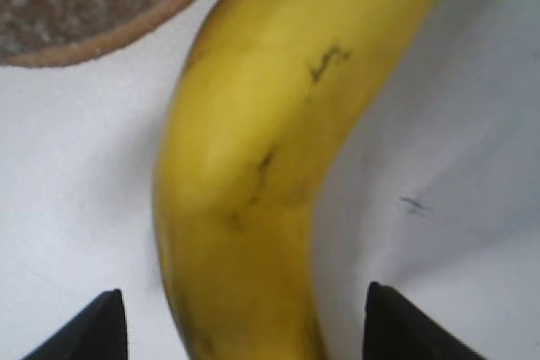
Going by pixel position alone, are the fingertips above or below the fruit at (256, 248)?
Below
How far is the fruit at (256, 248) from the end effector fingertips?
Approx. 34 millimeters
